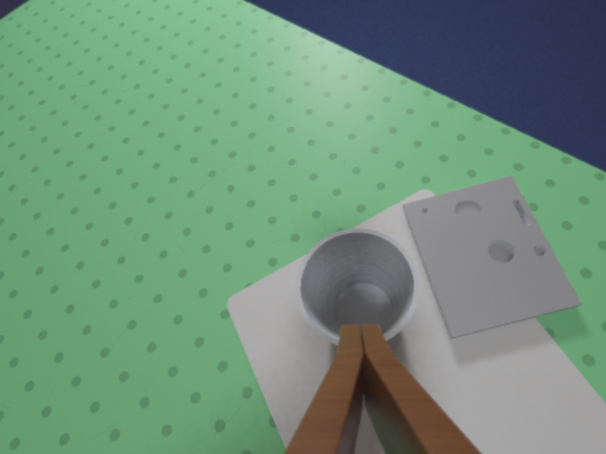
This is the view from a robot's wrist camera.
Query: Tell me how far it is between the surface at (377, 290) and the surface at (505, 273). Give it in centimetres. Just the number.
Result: 10
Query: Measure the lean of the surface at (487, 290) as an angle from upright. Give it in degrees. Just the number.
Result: 90
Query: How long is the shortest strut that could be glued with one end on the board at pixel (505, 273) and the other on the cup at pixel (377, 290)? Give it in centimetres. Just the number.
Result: 3
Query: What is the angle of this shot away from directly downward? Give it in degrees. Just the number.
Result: 28
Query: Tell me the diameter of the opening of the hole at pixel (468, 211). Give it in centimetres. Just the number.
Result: 2
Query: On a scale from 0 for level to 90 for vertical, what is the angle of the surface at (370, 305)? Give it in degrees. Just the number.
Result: 0
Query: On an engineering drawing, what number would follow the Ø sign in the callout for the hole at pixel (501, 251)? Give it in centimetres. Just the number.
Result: 2
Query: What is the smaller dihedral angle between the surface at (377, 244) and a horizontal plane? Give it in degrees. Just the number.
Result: 81
